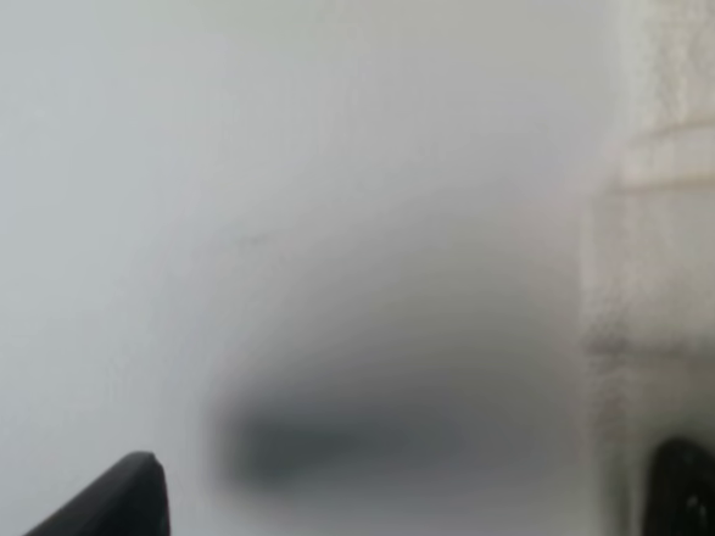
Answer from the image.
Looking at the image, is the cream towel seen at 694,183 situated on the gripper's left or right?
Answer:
right
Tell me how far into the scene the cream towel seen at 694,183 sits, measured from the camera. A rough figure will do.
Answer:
11 cm
